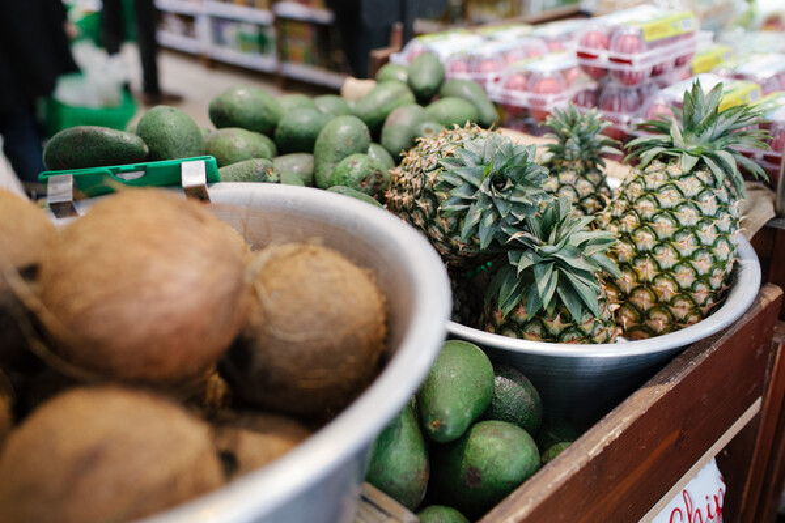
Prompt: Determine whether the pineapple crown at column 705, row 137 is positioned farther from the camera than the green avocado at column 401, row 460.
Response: Yes

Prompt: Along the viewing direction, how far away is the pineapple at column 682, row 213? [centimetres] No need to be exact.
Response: 78 centimetres

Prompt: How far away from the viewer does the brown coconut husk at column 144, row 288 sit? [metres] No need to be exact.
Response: 0.45 metres

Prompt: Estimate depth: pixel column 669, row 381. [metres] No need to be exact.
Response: 0.69 metres

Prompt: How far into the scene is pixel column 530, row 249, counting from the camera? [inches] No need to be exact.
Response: 29 inches

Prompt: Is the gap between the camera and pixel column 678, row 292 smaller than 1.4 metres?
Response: Yes

